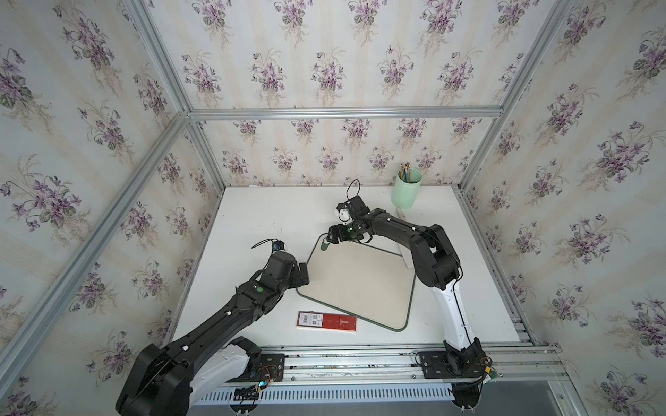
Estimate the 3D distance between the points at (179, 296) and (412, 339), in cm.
83.1
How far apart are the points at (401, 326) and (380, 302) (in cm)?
9.7
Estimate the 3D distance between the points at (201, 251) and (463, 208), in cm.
115.9
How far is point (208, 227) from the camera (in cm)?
113.0
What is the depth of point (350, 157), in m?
1.16
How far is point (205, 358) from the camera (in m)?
0.46
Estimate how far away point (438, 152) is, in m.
1.15
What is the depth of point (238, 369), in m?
0.60
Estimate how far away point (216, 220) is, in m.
1.11
